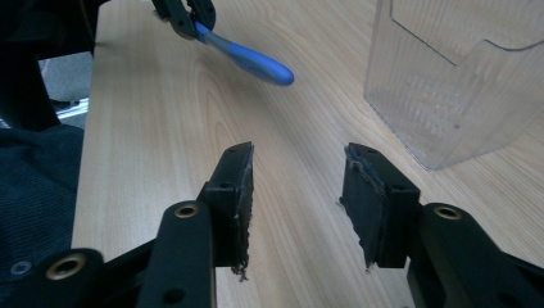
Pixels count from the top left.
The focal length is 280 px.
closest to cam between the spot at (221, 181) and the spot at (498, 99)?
spot at (221, 181)

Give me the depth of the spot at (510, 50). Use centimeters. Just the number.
12.9

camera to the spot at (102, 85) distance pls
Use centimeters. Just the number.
31.7

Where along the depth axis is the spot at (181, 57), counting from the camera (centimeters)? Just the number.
34.1

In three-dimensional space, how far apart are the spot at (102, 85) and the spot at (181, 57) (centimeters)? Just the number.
9.6

